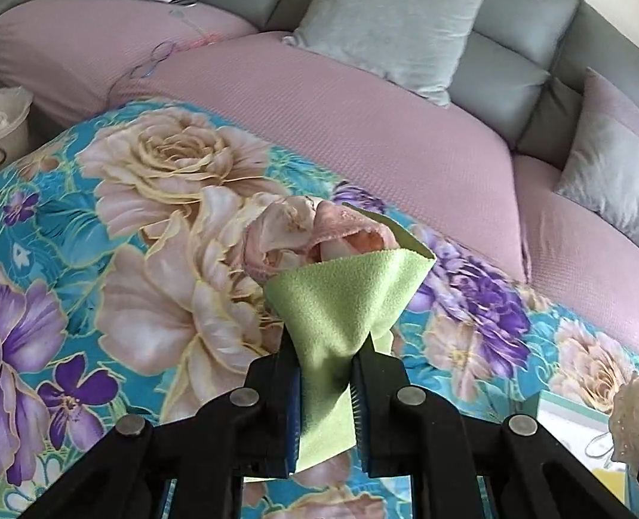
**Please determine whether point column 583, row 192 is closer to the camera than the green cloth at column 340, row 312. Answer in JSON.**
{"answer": false}

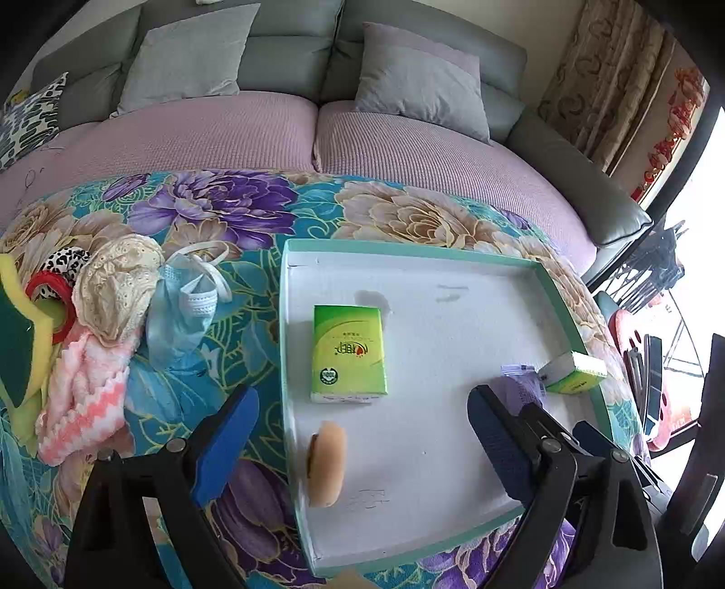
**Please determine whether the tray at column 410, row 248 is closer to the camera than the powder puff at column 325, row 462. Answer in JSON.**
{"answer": false}

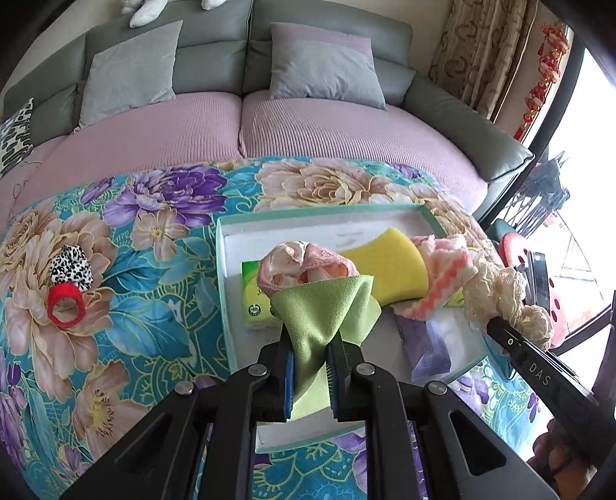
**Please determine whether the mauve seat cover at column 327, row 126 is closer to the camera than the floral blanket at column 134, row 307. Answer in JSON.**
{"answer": false}

